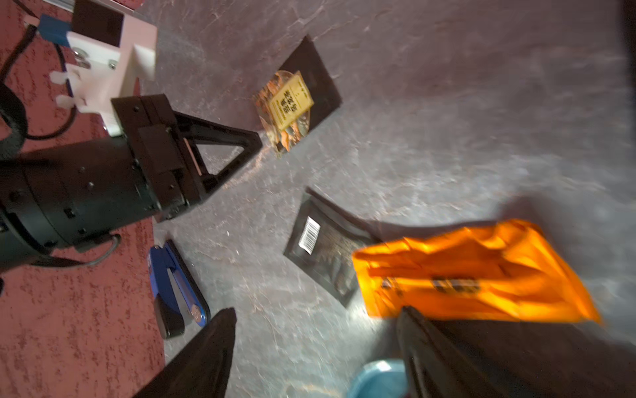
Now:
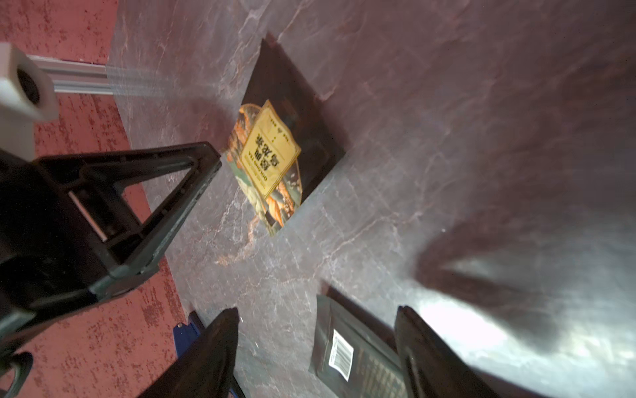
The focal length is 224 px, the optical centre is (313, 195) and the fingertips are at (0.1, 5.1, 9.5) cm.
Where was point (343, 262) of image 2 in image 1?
[323, 173]
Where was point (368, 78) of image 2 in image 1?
[357, 72]
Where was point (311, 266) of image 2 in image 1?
[301, 179]
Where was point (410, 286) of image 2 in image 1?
[359, 182]
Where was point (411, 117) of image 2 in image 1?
[374, 94]
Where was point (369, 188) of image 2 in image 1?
[347, 128]
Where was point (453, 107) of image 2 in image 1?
[392, 93]
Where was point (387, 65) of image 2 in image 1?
[367, 68]
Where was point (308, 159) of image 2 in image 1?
[316, 109]
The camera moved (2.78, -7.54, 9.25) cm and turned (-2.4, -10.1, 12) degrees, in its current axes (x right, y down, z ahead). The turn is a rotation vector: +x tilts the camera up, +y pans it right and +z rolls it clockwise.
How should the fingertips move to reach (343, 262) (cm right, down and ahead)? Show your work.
Match in image 1: (323, 173)
Lens distortion: small
With the camera's turn undone = (323, 173) rotated by (2.4, 10.1, -12) degrees = (357, 157)
Disparity in y = 157 − 262 = -105 px
Pixels from centre = 157 − 195 = -38 px
Depth = (focal length × move down − pixels from centre × move ahead) ÷ disparity = (224 × (-7.54) − (-38) × 9.25) ÷ (-105) = (-1688.96 − (-351.5)) ÷ (-105) = -1337.46 ÷ (-105) = 12.7 cm
Right of the camera ≈ 1.7 cm
Down from the camera ≈ 3.6 cm
From the fingertips = (right, down, depth) − fingertips = (1.7, 3.6, 12.7) − (0.1, 5.1, 9.5) = (1.6, -1.5, 3.2) cm
Between the fingers? no
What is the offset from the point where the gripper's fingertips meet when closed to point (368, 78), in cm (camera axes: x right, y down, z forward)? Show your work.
Match in image 1: (357, 72)
Lens distortion: small, but non-square pixels can throw off triangulation
Depth ≈ 10.0 cm
Right of the camera ≈ 2.5 cm
Down from the camera ≈ -4.9 cm
From the fingertips = (right, down, depth) − fingertips = (2.5, -4.9, 10.0) − (0.1, 5.1, 9.5) = (2.4, -10.0, 0.5) cm
Between the fingers? no
